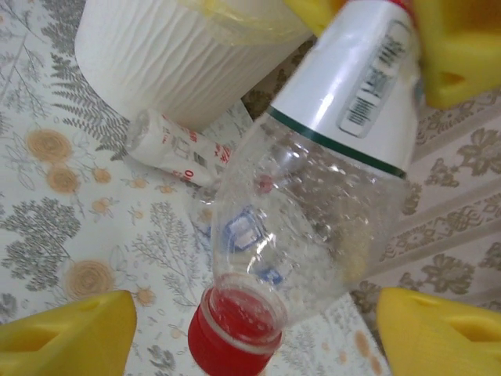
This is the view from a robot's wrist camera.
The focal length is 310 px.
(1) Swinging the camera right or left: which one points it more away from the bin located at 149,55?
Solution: right
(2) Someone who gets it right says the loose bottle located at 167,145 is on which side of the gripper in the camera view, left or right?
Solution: left
